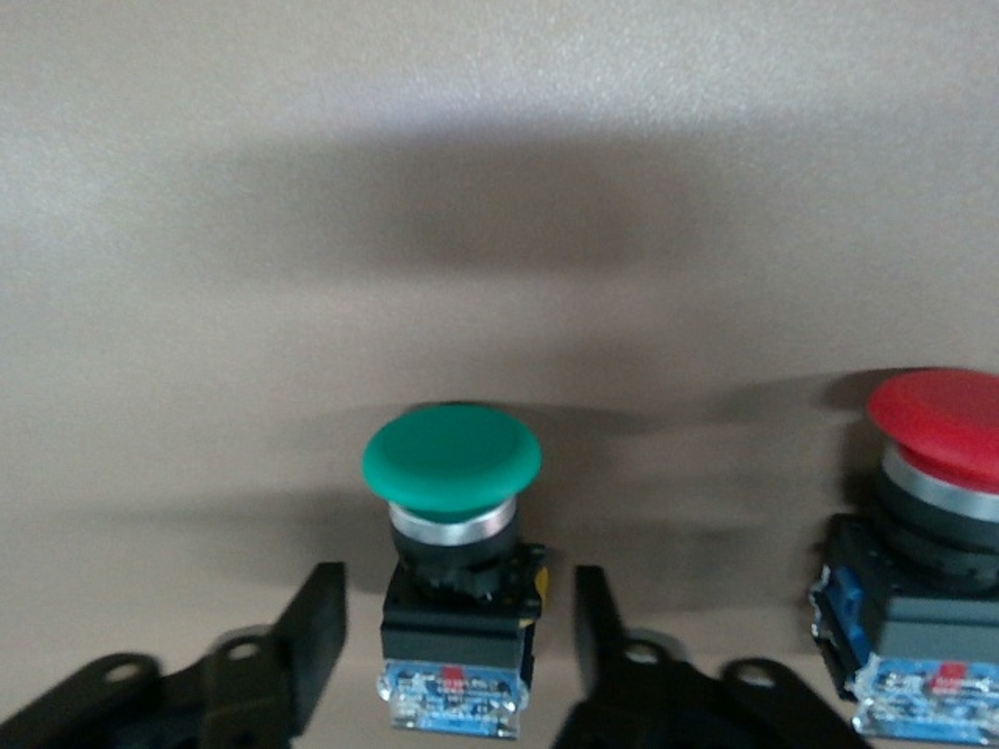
Q1. Knock the green-capped button at (453, 459) into the red-capped button at (938, 414): which way does the red-capped button at (938, 414) go on camera, right or left?
A1. right

Q2. To push the red-capped button at (938, 414) off the farther of the photo's left and right edges, which side of it do I poke, right or left?
A2. right

